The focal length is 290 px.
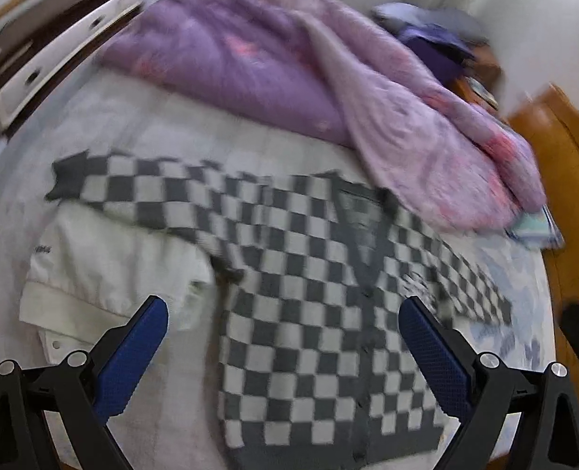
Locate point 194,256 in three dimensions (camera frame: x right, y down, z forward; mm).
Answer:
(-134, 32, 392)

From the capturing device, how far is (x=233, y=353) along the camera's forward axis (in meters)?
0.469

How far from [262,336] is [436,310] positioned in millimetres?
469

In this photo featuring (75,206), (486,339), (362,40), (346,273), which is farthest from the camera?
(362,40)

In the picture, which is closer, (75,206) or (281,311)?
(75,206)

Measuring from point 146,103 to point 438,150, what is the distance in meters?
0.844

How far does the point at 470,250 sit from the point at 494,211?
0.546ft

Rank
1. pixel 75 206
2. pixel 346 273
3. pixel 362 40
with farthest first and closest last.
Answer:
pixel 362 40 > pixel 346 273 > pixel 75 206

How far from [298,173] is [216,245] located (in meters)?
0.326

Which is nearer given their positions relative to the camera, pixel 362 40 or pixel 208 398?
pixel 208 398

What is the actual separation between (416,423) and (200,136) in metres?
0.847

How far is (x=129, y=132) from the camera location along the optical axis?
557 millimetres

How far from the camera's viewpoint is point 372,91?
0.716 meters

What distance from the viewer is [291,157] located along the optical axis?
698mm

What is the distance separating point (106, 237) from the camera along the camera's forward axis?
339mm

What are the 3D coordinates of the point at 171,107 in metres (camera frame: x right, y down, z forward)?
(-0.295, -0.315, 0.628)

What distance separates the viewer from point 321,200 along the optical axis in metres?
0.679

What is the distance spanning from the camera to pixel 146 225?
368 mm

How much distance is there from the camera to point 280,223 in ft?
2.006

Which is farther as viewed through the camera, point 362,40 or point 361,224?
point 362,40

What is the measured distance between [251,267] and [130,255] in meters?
0.246

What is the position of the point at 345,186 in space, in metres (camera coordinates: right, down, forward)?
(0.145, -0.123, 0.725)

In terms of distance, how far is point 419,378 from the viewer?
1.875 ft
